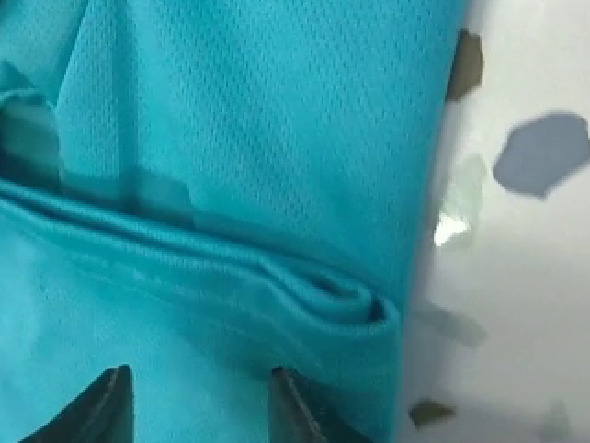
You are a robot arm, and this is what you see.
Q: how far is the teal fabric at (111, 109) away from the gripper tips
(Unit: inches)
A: The gap is 2.5 inches.
